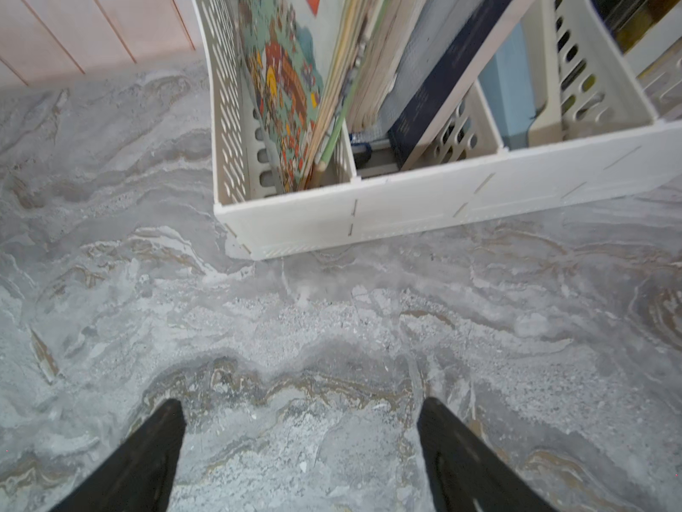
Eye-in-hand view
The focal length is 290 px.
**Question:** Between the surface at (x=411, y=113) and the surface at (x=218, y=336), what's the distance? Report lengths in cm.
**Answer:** 22.3

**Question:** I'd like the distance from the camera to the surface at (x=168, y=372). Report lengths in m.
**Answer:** 0.218

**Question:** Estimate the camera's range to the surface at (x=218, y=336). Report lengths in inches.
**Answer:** 8.9

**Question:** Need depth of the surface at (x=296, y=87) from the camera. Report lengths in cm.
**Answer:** 16.9

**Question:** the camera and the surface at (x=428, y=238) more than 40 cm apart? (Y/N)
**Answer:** N.

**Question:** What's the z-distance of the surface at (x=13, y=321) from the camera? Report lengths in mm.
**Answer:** 225

